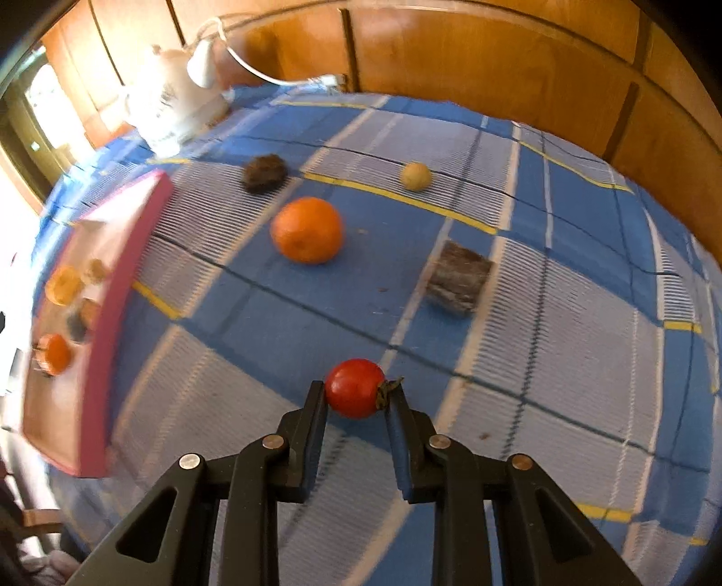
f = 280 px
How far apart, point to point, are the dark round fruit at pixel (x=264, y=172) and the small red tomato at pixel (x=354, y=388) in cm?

The straight-line distance between the dark round fruit at pixel (x=264, y=172) and the small red tomato is 18.4 centimeters.

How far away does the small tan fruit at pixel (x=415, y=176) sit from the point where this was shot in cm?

The small tan fruit at pixel (x=415, y=176) has a depth from the camera of 18.3 centimeters.

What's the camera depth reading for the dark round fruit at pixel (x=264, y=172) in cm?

The estimated depth of the dark round fruit at pixel (x=264, y=172) from the camera is 19.4 centimeters.

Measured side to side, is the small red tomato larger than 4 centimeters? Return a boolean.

False

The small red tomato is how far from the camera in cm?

Seen from the camera, the small red tomato lies at a depth of 10.4 centimeters.

